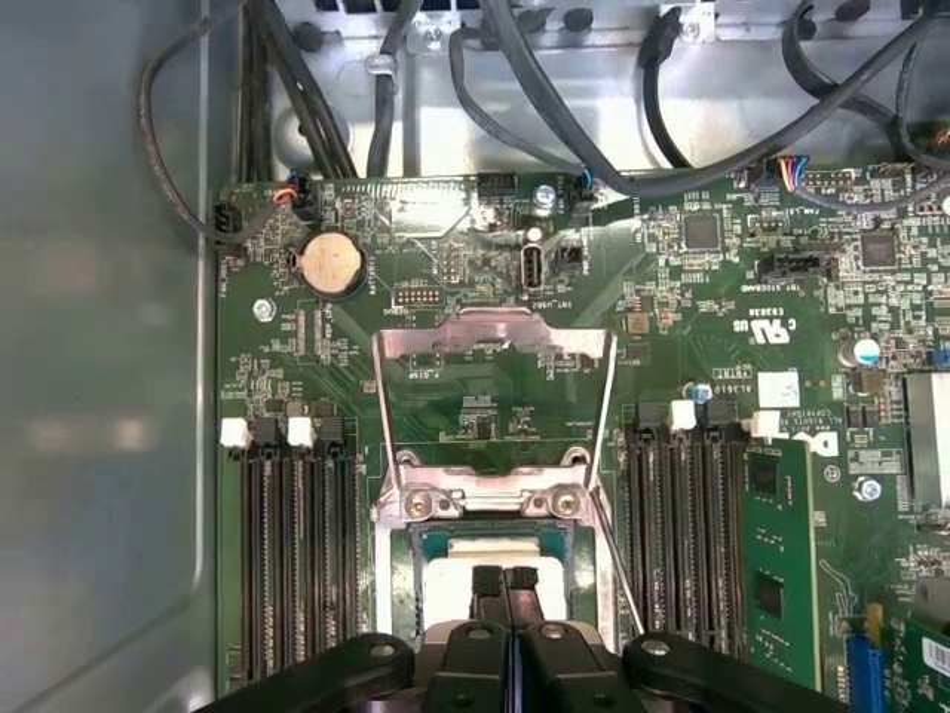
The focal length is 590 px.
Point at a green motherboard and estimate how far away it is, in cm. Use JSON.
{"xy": [731, 333], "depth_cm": 19.2}
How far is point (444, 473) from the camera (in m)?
0.188
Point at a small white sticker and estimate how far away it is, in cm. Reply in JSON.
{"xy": [780, 392], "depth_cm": 19.0}
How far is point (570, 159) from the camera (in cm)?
21.1
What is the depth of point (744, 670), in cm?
9.5
